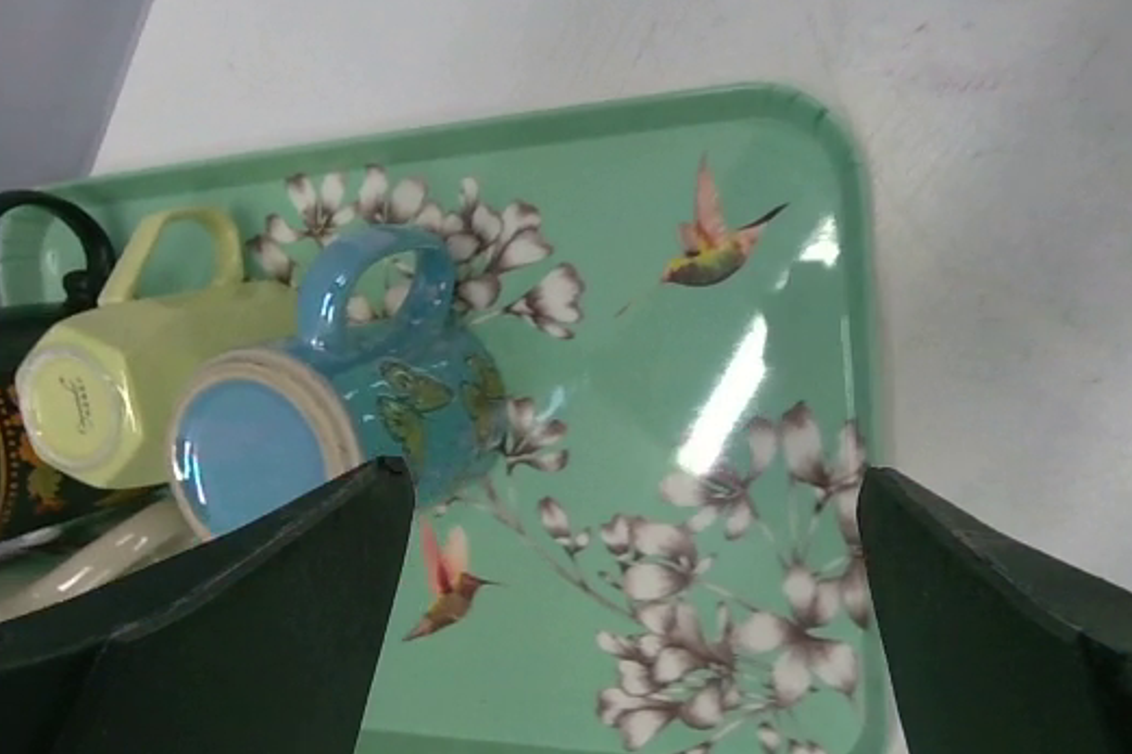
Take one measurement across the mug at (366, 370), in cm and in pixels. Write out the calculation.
Real size ≈ 12.4 cm
Edges: (184, 399), (486, 352)
Size in pixels = √((486 − 184)² + (399 − 352)²) = 306 px
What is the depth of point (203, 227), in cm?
42.1
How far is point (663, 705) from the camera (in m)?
0.394
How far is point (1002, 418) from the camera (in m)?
0.334
